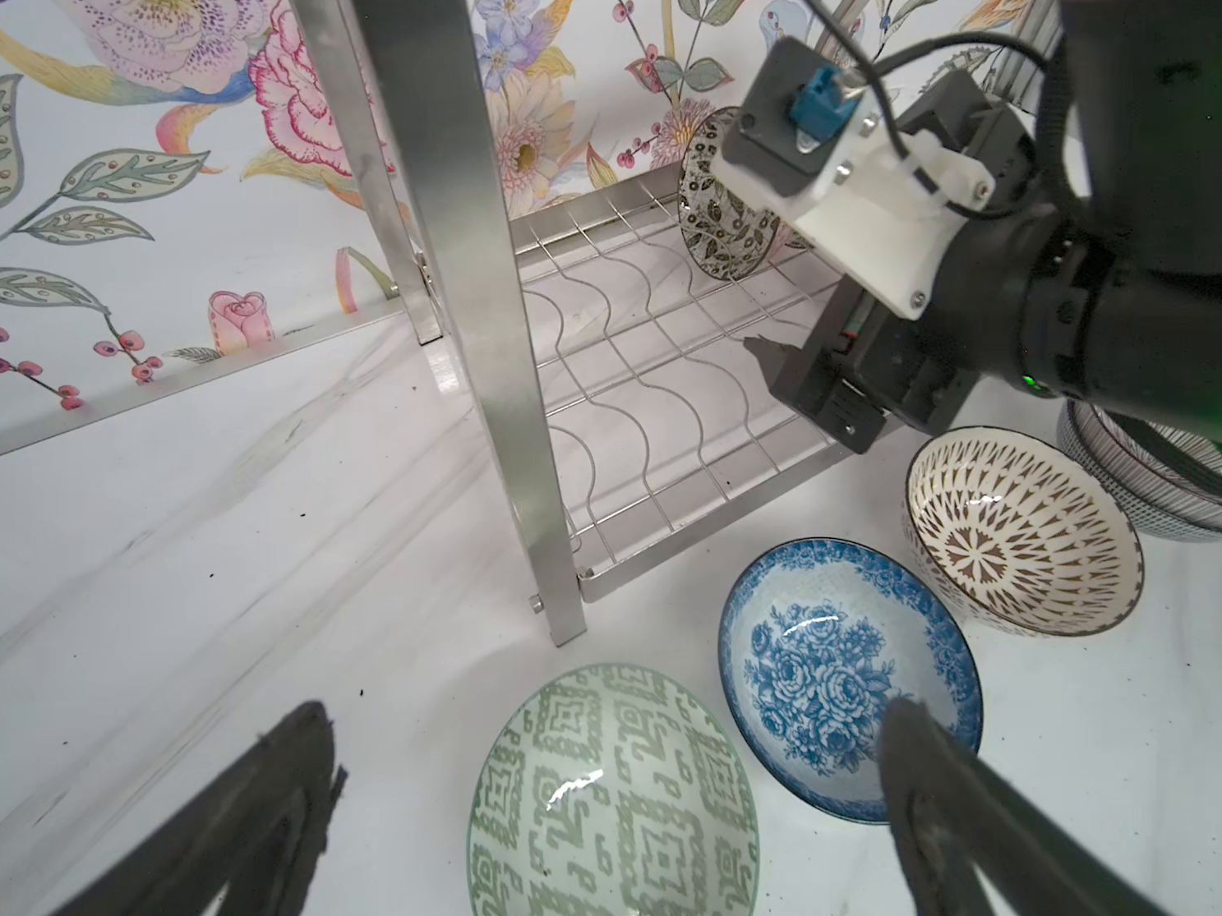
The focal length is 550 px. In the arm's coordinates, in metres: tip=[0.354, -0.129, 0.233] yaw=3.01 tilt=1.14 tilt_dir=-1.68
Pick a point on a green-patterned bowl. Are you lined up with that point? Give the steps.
Green-patterned bowl: pixel (612, 799)
Spot straight below the gripper: (621, 835)
Error right in the picture: about -0.004 m
Error up in the picture: about 0.014 m
Picture right, in the arm's axes = (cos(yaw), sin(yaw)) = (cos(3.01), sin(3.01)) = (-0.991, 0.131)
Picture up, in the arm's axes = (-sin(yaw), cos(yaw)) = (-0.131, -0.991)
Move = error right * picture right + error up * picture up = -0.004 * (-0.991, 0.131) + 0.014 * (-0.131, -0.991) = (0.002, -0.014) m
Target = tip + move = (0.354, -0.129) + (0.002, -0.014) = (0.356, -0.143) m
Distance to move = sqrt(0.002^2 + (-0.014)^2) = 0.014 m
Lined up (within 0.02 m)? 0.014 < 0.02, so yes
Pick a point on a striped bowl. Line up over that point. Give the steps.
Striped bowl: pixel (1192, 495)
Spot straight below the gripper: (621, 835)
Error right in the picture: about 0.295 m
Error up in the picture: about 0.125 m
Picture right, in the arm's axes = (cos(yaw), sin(yaw)) = (cos(3.01), sin(3.01)) = (-0.991, 0.131)
Picture up, in the arm's axes = (-sin(yaw), cos(yaw)) = (-0.131, -0.991)
Move = error right * picture right + error up * picture up = 0.295 * (-0.991, 0.131) + 0.125 * (-0.131, -0.991) = (-0.309, -0.085) m
Target = tip + move = (0.354, -0.129) + (-0.309, -0.085) = (0.045, -0.214) m
Distance to move = sqrt((-0.309)^2 + (-0.085)^2) = 0.320 m
Lined up to begin with (within 0.02 m)? 0.320 >= 0.02, so no
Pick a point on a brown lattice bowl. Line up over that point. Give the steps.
Brown lattice bowl: pixel (1023, 528)
Spot straight below the gripper: (621, 835)
Error right in the picture: about 0.246 m
Error up in the picture: about 0.137 m
Picture right, in the arm's axes = (cos(yaw), sin(yaw)) = (cos(3.01), sin(3.01)) = (-0.991, 0.131)
Picture up, in the arm's axes = (-sin(yaw), cos(yaw)) = (-0.131, -0.991)
Move = error right * picture right + error up * picture up = 0.246 * (-0.991, 0.131) + 0.137 * (-0.131, -0.991) = (-0.262, -0.104) m
Target = tip + move = (0.354, -0.129) + (-0.262, -0.104) = (0.092, -0.233) m
Distance to move = sqrt((-0.262)^2 + (-0.104)^2) = 0.282 m
Lined up to begin with (within 0.02 m)? 0.282 >= 0.02, so no
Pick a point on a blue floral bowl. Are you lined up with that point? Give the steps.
Blue floral bowl: pixel (842, 672)
Spot straight below the gripper: (621, 835)
Error right in the picture: about 0.122 m
Error up in the picture: about 0.067 m
Picture right, in the arm's axes = (cos(yaw), sin(yaw)) = (cos(3.01), sin(3.01)) = (-0.991, 0.131)
Picture up, in the arm's axes = (-sin(yaw), cos(yaw)) = (-0.131, -0.991)
Move = error right * picture right + error up * picture up = 0.122 * (-0.991, 0.131) + 0.067 * (-0.131, -0.991) = (-0.130, -0.050) m
Target = tip + move = (0.354, -0.129) + (-0.130, -0.050) = (0.224, -0.179) m
Distance to move = sqrt((-0.130)^2 + (-0.050)^2) = 0.139 m
Lined up (within 0.02 m)? 0.139 >= 0.02, so no
